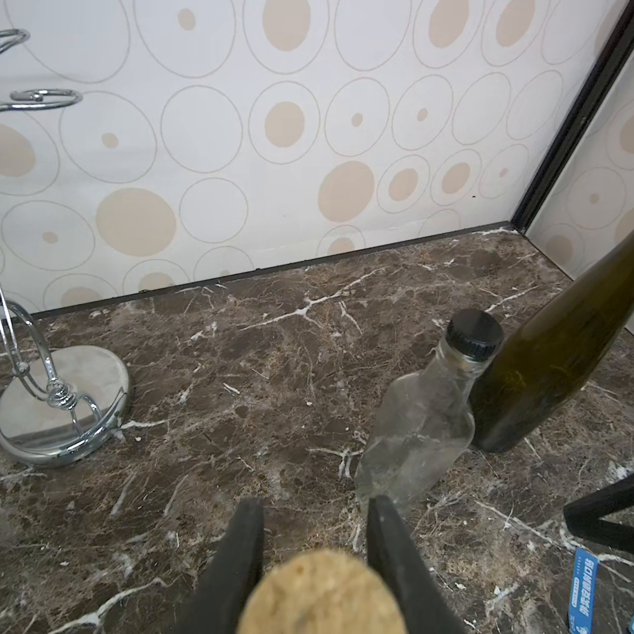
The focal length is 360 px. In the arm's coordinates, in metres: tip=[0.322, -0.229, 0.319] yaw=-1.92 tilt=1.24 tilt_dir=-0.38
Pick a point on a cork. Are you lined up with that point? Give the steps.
Cork: pixel (319, 592)
Going straight down, the gripper lands at: (282, 631)
Gap right in the image ≈ 0.000 m
Gap up in the image ≈ -0.019 m, ignoring height (the point only appears above the landing spot because of the viewpoint)
Image right, in the arm's axes = (cos(yaw), sin(yaw)) = (cos(-1.92), sin(-1.92)) = (-0.342, -0.940)
Image up, in the arm's axes = (-sin(yaw), cos(yaw)) = (0.940, -0.342)
Move = gap right × image right + gap up × image up = 0.000 × (-0.342, -0.940) + (-0.019) × (0.940, -0.342) = (-0.018, 0.006) m
Goal = tip + move = (0.322, -0.229) + (-0.018, 0.006) = (0.304, -0.223) m
Distance to move = √((-0.018)² + 0.006²) = 0.019 m
Lined up (within 0.02 m)? 0.019 < 0.02, so yes
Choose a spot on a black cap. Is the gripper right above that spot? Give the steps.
Black cap: pixel (475, 333)
Going straight down, the gripper lands at: (282, 631)
Gap right in the image ≈ 0.091 m
Gap up in the image ≈ 0.097 m
Image right, in the arm's axes = (cos(yaw), sin(yaw)) = (cos(-1.92), sin(-1.92)) = (-0.342, -0.940)
Image up, in the arm's axes = (-sin(yaw), cos(yaw)) = (0.940, -0.342)
Move = gap right × image right + gap up × image up = 0.091 × (-0.342, -0.940) + 0.097 × (0.940, -0.342) = (0.060, -0.119) m
Goal = tip + move = (0.322, -0.229) + (0.060, -0.119) = (0.382, -0.348) m
Distance to move = √(0.060² + (-0.119)²) = 0.133 m
Lined up (within 0.02 m)? 0.133 ≥ 0.02, so no
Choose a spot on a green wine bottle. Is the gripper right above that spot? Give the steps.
Green wine bottle: pixel (578, 329)
Going straight down, the gripper lands at: (282, 631)
Gap right in the image ≈ 0.232 m
Gap up in the image ≈ 0.167 m
Image right, in the arm's axes = (cos(yaw), sin(yaw)) = (cos(-1.92), sin(-1.92)) = (-0.342, -0.940)
Image up, in the arm's axes = (-sin(yaw), cos(yaw)) = (0.940, -0.342)
Move = gap right × image right + gap up × image up = 0.232 × (-0.342, -0.940) + 0.167 × (0.940, -0.342) = (0.078, -0.275) m
Goal = tip + move = (0.322, -0.229) + (0.078, -0.275) = (0.400, -0.504) m
Distance to move = √(0.078² + (-0.275)²) = 0.286 m
Lined up (within 0.02 m)? 0.286 ≥ 0.02, so no
